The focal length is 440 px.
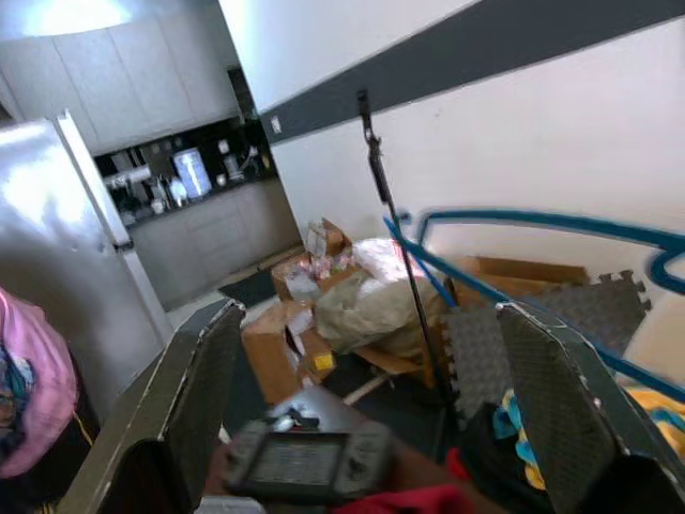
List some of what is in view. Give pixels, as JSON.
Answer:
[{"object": "black stand", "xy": [402, 247]}]

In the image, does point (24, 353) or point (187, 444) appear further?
point (24, 353)

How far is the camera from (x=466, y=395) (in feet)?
4.032

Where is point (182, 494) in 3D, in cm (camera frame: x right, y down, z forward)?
(-2.8, 4.0, 7.2)

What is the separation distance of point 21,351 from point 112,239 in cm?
94.5

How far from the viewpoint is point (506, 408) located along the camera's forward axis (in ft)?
1.984

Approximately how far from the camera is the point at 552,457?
8.4cm

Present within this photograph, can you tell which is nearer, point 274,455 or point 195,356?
point 195,356

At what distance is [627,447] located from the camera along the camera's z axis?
0.065m

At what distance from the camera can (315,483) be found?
45.8 centimetres

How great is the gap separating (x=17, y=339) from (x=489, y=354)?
44.37 inches

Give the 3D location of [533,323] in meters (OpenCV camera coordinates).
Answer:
(0.041, 0.015, 0.095)

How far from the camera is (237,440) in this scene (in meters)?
0.565

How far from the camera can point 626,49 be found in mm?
1017

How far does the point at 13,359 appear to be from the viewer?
29.76 inches

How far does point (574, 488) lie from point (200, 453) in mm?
67

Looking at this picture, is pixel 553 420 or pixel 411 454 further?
pixel 411 454

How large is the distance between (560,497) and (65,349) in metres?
1.039
